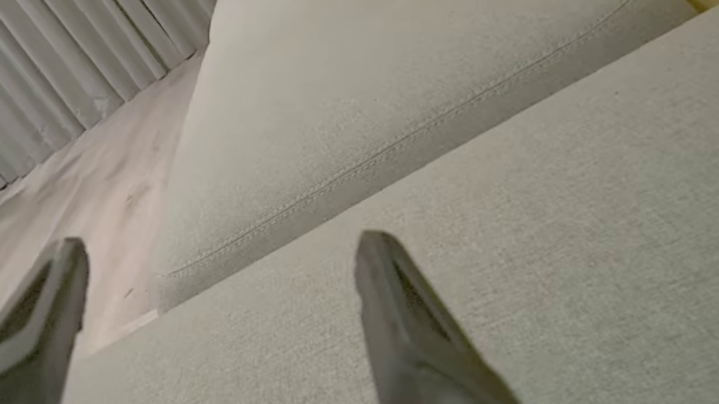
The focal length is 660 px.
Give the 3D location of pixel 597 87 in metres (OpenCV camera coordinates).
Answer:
(0.136, -0.067, 0.425)

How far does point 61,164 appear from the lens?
11.040 feet

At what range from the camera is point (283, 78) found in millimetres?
807

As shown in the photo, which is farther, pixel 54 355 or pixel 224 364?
pixel 224 364

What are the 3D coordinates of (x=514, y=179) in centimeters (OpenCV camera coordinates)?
(8.0, -1.2, 37.7)

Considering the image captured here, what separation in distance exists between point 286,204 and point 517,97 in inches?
8.53

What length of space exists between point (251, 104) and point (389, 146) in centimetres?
25.9

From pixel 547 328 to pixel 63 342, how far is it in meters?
0.223

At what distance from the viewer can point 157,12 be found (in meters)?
3.585

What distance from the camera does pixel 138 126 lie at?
2.964 metres

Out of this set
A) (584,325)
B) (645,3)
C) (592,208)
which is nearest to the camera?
(584,325)

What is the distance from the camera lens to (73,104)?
3710mm

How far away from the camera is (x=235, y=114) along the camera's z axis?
819 mm

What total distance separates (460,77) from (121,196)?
6.090 feet

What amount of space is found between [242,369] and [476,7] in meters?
0.466

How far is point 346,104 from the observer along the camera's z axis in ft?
2.178

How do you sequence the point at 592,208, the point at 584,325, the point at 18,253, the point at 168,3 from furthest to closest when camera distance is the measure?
the point at 168,3
the point at 18,253
the point at 592,208
the point at 584,325

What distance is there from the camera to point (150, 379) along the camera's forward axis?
15.82 inches

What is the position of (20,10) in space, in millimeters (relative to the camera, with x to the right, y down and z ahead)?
(-1887, -1093, 3437)

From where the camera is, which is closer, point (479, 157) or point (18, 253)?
point (479, 157)

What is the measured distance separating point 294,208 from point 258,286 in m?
0.187

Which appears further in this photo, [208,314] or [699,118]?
[208,314]

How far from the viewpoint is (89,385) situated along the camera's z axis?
44.4 cm
